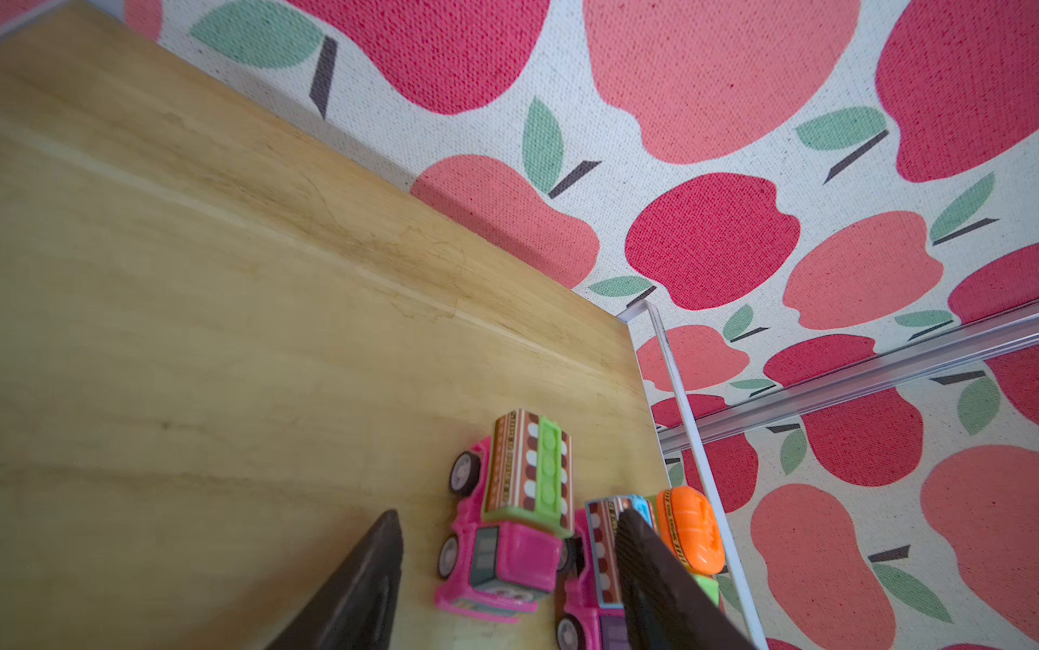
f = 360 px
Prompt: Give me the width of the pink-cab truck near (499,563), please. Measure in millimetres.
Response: 35 mm

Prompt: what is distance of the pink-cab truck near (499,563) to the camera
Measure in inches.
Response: 3.6 in

